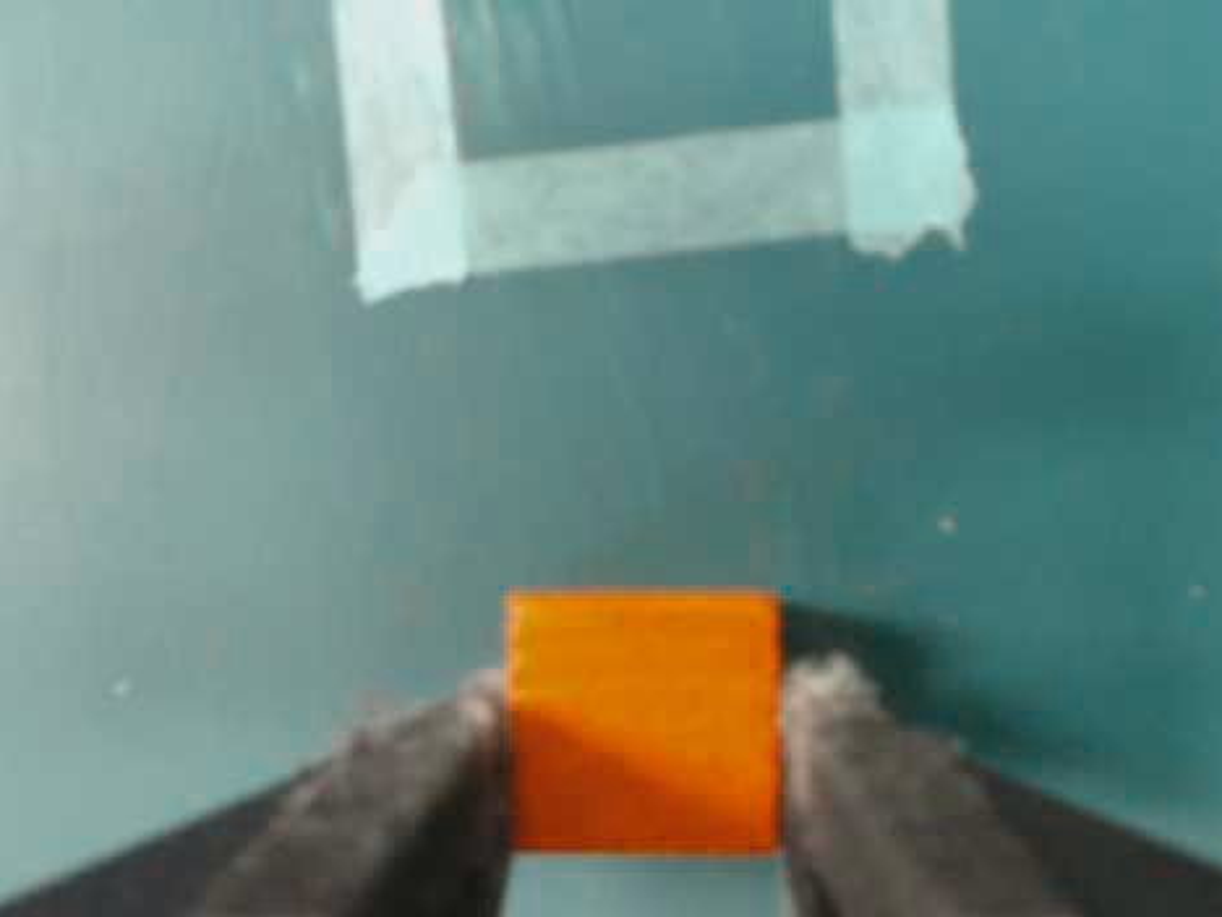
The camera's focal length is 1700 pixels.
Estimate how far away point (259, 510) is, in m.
0.179
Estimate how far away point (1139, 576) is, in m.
0.175
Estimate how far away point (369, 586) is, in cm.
17.9
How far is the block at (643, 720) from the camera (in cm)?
15.6
